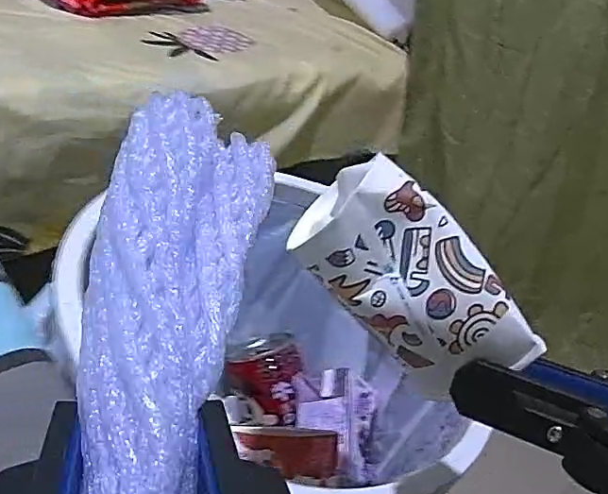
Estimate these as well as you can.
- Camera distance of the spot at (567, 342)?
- 109.8 cm.
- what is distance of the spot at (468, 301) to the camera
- 17.4 cm.
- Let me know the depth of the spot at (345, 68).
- 90.6 cm.
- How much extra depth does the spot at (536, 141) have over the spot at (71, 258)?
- 73.5 cm.
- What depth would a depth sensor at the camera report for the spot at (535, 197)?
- 102.9 cm.
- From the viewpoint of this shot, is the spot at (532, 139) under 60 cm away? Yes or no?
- No.
